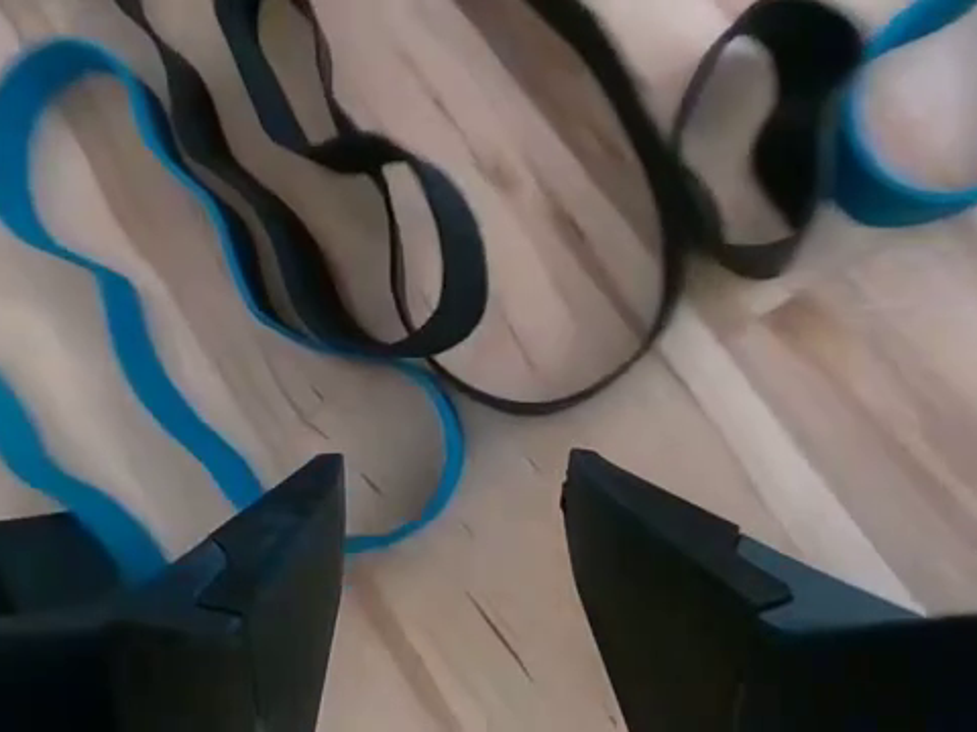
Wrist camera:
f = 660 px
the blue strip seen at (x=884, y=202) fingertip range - 9.7 cm.
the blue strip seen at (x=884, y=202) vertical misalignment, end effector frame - Up by 4.1 cm.
